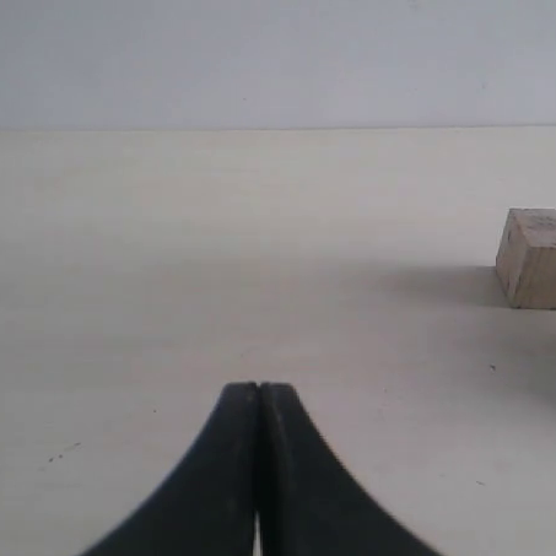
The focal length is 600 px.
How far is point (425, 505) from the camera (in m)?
0.294
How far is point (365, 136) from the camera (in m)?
0.648
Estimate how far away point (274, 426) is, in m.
0.097
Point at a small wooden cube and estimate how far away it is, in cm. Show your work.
Pixel: (552, 252)
Endpoints: (549, 308), (554, 210)
Size in pixels = √((554 - 549)² + (308 - 210)²) = 98 px
True size ≈ 6.7 cm
Depth = focal length · true size / size in pixels = 600 · 6.7 / 98 = 41.0 cm
